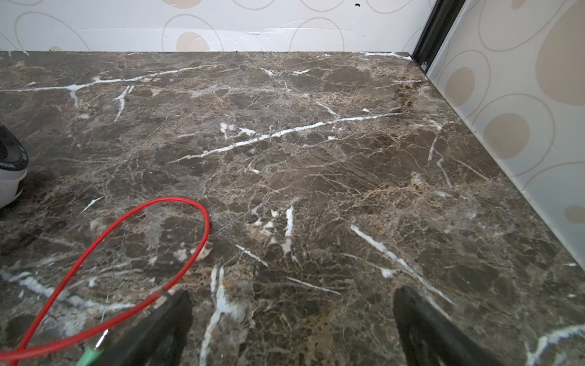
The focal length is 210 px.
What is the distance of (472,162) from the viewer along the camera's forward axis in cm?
22.6

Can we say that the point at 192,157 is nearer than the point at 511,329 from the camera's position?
No

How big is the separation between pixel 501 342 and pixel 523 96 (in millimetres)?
277

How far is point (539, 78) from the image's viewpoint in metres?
0.241

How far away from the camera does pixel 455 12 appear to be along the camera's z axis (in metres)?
0.334

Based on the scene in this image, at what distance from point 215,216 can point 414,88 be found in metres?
0.312

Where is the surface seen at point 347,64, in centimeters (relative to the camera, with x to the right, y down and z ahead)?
(8.8, -17.7, 33.1)

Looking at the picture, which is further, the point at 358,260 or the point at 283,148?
the point at 283,148

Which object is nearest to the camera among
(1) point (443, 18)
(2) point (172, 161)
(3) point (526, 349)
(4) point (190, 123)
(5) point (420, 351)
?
(5) point (420, 351)

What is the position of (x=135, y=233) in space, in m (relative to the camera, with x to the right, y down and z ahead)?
(-0.126, 0.038, 0.170)

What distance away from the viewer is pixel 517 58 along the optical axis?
262 mm

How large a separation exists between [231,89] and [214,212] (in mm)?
175

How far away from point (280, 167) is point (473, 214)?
18.4cm

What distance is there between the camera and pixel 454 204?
19.5cm

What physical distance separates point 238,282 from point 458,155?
25.4cm

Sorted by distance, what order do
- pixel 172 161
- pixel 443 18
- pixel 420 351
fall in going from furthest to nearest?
pixel 443 18
pixel 172 161
pixel 420 351

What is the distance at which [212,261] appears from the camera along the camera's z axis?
161mm

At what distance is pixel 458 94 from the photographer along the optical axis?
0.347 m

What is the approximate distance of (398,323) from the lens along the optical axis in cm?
9.3

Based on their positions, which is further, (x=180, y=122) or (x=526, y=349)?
(x=180, y=122)

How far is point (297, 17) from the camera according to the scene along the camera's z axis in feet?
1.147

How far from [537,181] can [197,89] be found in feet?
1.441

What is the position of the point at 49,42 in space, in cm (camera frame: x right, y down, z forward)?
(-40.2, -21.9, 34.6)
